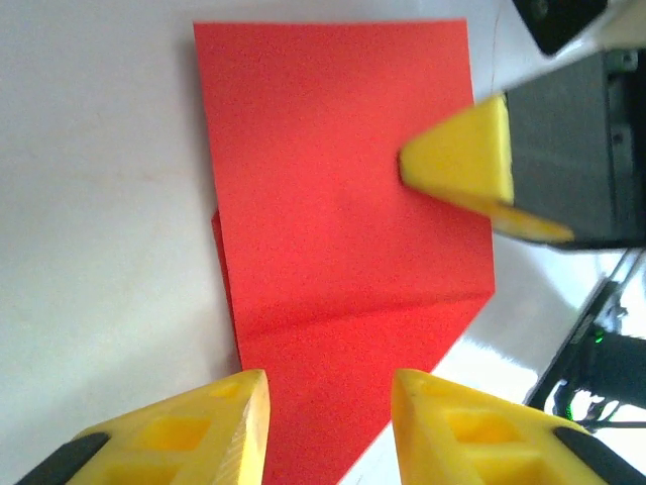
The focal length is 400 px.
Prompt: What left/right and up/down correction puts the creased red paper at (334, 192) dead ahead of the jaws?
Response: 0.1 inches right and 1.0 inches up.

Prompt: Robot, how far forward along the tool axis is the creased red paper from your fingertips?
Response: 2.6 inches.

